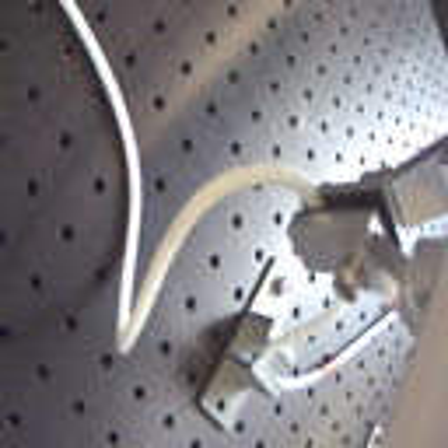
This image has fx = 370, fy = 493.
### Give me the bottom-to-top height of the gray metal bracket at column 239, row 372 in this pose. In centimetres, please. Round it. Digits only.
3

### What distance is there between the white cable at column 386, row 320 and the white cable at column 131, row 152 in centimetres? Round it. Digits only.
26

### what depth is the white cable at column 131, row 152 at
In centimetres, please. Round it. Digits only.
19

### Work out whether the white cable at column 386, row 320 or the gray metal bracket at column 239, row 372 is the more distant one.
white cable

